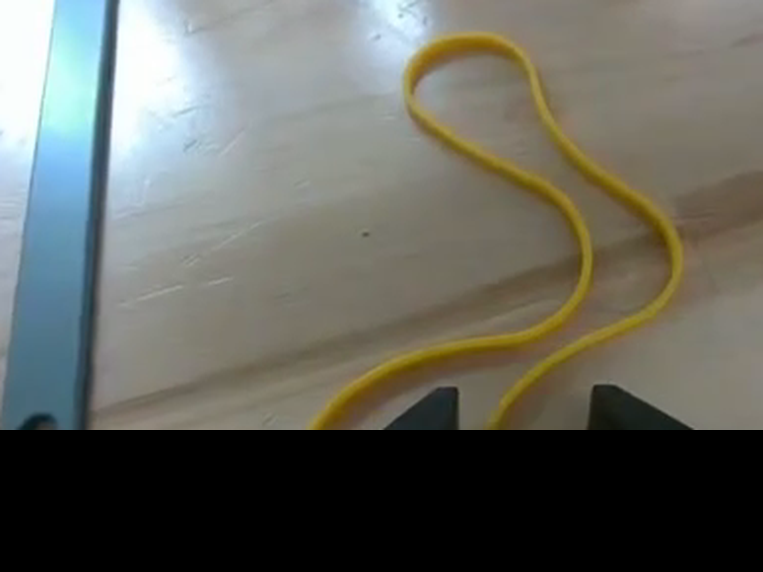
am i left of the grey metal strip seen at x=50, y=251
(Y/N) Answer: N
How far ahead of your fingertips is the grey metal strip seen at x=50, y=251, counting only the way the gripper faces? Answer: 2.9cm
